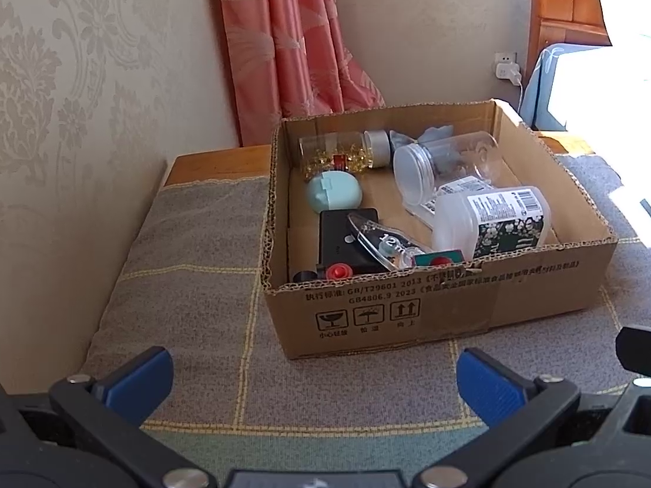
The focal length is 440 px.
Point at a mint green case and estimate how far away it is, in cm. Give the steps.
Pixel: (335, 193)
Endpoints: (306, 194), (360, 187)
Apparent size = sqrt((360 - 306)^2 + (194 - 187)^2) = 54 px
Actual size: about 5.1 cm
Distance = focal length * actual size / apparent size = 440 * 5.1 / 54 = 41.6 cm
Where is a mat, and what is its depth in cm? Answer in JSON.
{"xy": [202, 276], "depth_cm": 37.6}
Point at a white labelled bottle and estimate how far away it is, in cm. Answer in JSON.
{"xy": [493, 221], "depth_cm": 28.9}
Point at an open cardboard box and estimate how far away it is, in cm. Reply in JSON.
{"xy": [438, 312], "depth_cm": 28.4}
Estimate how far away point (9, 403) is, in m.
0.073
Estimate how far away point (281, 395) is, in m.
0.294
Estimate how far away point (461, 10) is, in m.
1.269
